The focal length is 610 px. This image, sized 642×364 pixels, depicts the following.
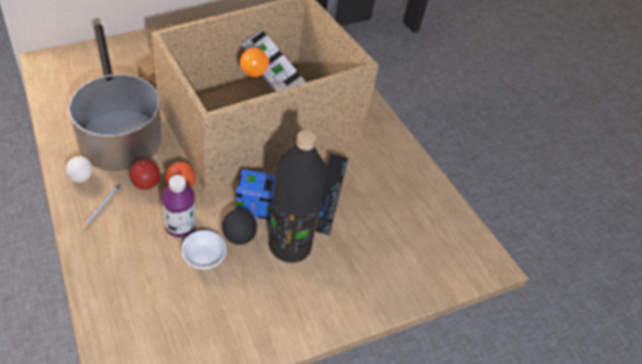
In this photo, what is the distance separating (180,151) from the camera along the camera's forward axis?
54.17 inches

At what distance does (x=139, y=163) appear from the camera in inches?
49.59

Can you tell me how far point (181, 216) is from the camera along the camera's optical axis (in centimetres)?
117.8

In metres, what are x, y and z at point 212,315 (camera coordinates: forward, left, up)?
(1.133, 0.201, -0.244)

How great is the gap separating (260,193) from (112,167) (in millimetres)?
346

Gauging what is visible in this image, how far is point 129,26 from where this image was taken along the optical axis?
1.628m

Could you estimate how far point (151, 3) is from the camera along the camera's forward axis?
63.22 inches

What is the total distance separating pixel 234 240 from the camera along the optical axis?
1.197 meters

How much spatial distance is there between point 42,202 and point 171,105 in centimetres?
91.5

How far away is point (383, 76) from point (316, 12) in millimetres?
1221

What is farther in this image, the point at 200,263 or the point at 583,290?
the point at 583,290

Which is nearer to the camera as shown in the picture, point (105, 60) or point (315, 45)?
point (105, 60)

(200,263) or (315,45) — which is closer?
(200,263)

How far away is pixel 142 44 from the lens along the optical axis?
160.8 centimetres

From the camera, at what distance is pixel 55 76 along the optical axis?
1.485 m

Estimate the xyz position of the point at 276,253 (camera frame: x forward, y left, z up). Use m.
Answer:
(1.221, 0.090, -0.139)

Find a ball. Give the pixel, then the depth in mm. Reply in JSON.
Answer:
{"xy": [239, 226], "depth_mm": 1187}

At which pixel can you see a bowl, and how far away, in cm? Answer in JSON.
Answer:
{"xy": [203, 250], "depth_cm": 121.4}

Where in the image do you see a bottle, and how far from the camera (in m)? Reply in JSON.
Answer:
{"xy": [178, 208], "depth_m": 1.156}

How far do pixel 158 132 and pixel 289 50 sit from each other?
0.422 m
